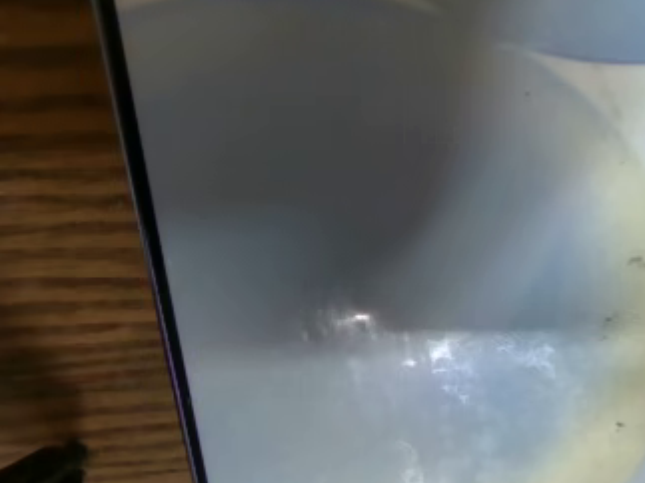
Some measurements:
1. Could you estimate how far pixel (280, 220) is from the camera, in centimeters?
8.1 cm, roughly.
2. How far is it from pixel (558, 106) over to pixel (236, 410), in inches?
Estimated: 2.4 in.
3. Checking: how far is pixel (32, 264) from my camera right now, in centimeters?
It's roughly 8.8 cm from the lens.
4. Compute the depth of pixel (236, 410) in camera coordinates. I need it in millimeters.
Around 96 mm.
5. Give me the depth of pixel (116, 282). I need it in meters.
Its depth is about 0.089 m.
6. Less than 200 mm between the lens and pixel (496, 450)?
Yes.
